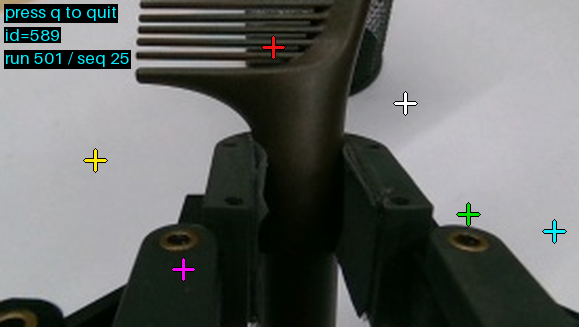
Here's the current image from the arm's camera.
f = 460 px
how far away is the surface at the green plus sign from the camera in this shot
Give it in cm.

20.7 cm

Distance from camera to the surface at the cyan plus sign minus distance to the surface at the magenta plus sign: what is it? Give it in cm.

13.8 cm

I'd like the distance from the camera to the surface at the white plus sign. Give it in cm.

25.4 cm

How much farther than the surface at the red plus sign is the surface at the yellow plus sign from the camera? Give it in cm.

12.1 cm

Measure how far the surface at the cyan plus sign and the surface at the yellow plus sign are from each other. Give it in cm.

21.4 cm

